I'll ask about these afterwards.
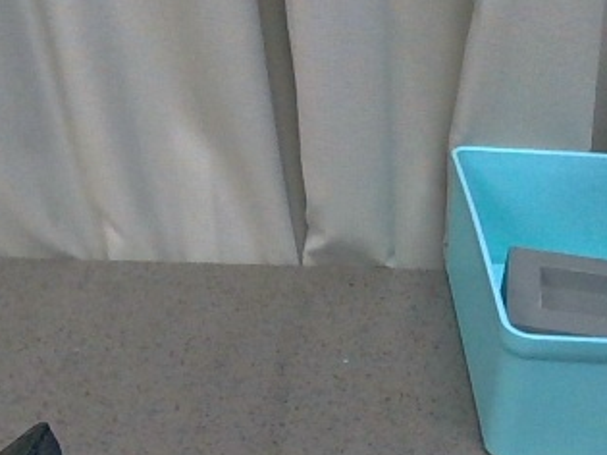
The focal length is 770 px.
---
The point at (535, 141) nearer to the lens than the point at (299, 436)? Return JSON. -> {"answer": false}
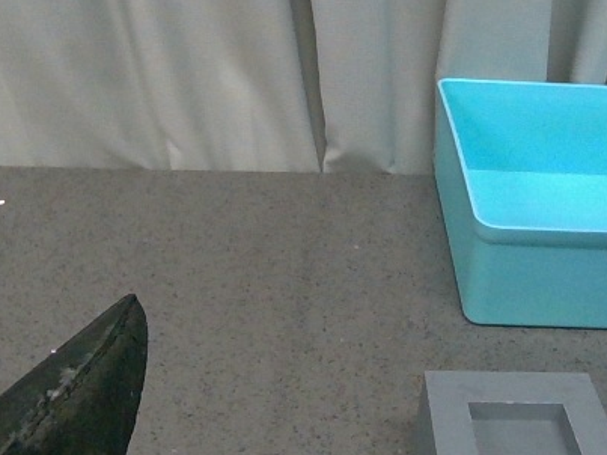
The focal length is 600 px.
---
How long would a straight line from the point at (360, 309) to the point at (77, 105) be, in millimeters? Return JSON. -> {"answer_mm": 348}
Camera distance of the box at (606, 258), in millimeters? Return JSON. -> {"answer_mm": 399}
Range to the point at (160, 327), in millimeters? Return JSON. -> {"answer_mm": 459}
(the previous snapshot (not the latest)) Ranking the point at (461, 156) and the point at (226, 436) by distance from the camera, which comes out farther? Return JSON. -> {"answer": "point at (461, 156)"}
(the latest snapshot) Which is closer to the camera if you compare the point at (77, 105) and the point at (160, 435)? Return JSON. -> {"answer": "point at (160, 435)"}
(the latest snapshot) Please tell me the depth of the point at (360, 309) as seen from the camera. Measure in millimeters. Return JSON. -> {"answer_mm": 472}
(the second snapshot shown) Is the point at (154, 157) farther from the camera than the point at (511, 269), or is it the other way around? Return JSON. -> {"answer": "point at (154, 157)"}
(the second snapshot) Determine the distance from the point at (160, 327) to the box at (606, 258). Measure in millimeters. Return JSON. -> {"answer_mm": 322}
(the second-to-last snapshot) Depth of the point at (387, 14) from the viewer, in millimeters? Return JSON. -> {"answer_mm": 545}
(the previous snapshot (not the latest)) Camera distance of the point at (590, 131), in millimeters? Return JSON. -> {"answer_mm": 597}
